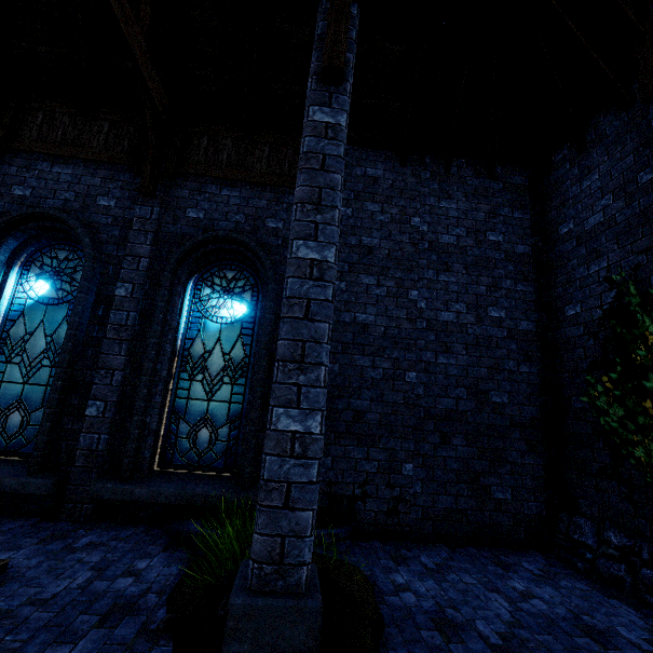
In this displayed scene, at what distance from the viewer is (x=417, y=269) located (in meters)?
6.47

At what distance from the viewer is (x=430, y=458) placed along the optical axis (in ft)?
18.8

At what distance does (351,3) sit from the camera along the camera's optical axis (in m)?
4.06

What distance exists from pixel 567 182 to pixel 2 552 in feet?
32.6

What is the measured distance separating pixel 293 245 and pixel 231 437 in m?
3.90

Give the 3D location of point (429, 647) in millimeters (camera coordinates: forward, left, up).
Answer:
(3005, -887, -2764)

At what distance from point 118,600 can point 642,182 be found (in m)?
8.06

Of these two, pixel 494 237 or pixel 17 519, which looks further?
pixel 494 237

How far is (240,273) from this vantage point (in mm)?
6522

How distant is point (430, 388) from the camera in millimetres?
5999

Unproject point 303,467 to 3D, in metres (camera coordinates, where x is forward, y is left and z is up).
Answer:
(2.89, 0.19, -1.18)

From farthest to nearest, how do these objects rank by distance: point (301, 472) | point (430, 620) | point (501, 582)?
point (501, 582)
point (430, 620)
point (301, 472)

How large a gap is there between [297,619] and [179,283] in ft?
16.4

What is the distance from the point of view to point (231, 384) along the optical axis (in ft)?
19.9

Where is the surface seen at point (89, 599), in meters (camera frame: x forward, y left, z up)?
(3.22, 2.20, -2.53)

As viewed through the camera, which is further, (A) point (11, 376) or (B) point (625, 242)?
(A) point (11, 376)

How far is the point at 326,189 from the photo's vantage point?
11.4ft

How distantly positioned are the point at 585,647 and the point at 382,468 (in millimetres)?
2906

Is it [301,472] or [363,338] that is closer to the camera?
[301,472]

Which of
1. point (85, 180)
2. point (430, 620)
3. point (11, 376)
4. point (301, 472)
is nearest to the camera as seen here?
point (301, 472)

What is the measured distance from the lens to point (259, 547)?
2741 millimetres

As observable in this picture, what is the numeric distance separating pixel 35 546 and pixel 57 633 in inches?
76.8

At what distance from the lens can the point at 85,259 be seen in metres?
5.62
